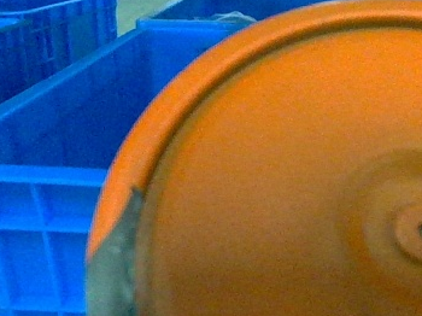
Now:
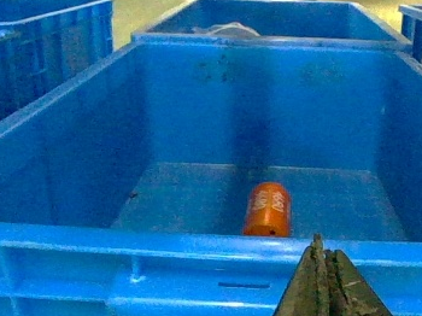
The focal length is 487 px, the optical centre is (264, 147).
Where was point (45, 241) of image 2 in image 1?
[73, 178]
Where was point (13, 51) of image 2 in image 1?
[24, 38]
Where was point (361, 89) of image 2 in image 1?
hidden
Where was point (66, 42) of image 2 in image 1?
[73, 33]
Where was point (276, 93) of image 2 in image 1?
hidden
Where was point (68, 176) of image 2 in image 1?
[82, 147]
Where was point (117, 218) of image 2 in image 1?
hidden
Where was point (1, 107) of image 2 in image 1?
[14, 91]
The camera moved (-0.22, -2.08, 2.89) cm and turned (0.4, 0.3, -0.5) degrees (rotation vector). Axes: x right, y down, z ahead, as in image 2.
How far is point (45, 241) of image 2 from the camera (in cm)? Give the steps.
Match in image 1: (73, 178)
Lens distortion: small
With the camera's turn undone = (73, 178) rotated by (-0.4, -0.3, 0.5) degrees = (70, 180)
Disparity in y = 180 − 241 = -61 px
Pixels from centre = 180 − 147 = 33 px
Depth = (focal length × move down − pixels from centre × move ahead) / disparity = (487 × (-2.08) − 33 × 2.89) / (-61) = (-1012.96 − 95.37) / (-61) = -1108.33 / (-61) = 18.2 cm
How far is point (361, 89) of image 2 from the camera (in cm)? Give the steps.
Match in image 1: hidden, so can't triangulate
Depth ≈ 58.2 cm
